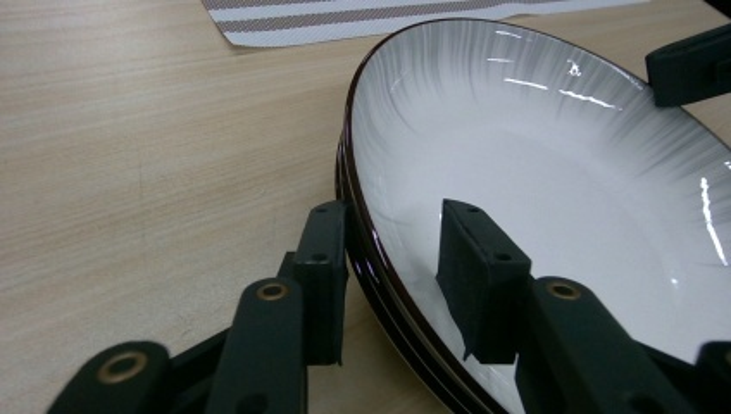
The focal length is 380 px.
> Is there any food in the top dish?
No, the part of the top dish in view is empty.
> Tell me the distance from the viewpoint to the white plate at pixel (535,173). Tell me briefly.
172 mm.
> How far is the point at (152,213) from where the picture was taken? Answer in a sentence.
The camera is 134 mm from the point at (152,213).
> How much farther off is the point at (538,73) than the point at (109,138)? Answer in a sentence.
It's 37 mm deeper.
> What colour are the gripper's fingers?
The gripper's fingers are black.
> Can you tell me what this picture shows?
A black gripper has its fingers on either side of the rim of a stack of glossy dishes on a light wooden surface, with a striped cloth or mat behind.
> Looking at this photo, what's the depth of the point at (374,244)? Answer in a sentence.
The point at (374,244) sits about 83 mm away.
